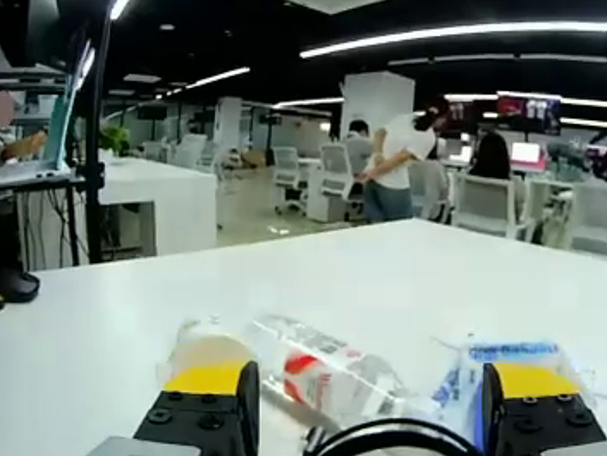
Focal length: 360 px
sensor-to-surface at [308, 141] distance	5.27 m
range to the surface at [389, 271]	0.62 m
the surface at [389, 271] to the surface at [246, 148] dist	5.06 m
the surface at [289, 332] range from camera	0.29 m
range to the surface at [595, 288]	0.49 m
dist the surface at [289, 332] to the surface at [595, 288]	0.56 m
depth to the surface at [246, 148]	5.42 m
